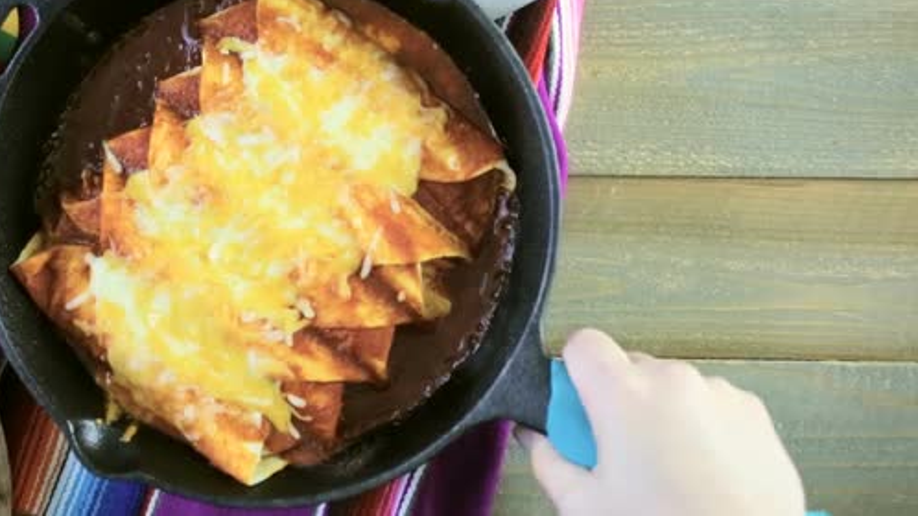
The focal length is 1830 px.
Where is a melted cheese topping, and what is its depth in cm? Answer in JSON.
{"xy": [257, 218], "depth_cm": 83.3}
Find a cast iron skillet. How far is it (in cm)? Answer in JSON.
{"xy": [67, 69], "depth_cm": 87.8}
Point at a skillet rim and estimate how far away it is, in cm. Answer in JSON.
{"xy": [529, 306], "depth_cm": 82.1}
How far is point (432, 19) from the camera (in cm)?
86.9
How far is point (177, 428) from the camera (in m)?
0.851
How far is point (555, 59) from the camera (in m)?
0.921
